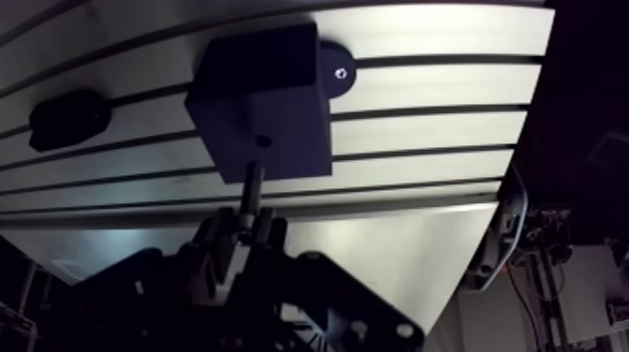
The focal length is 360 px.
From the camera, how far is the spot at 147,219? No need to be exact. 42 centimeters
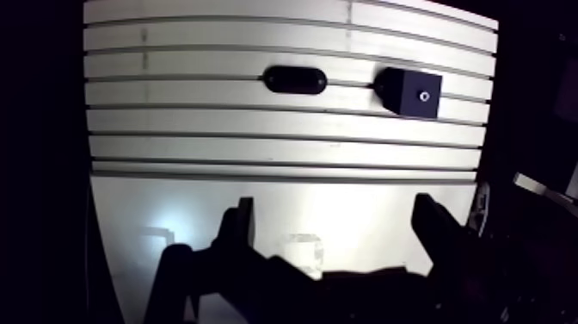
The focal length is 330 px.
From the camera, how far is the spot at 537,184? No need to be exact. 178 centimeters
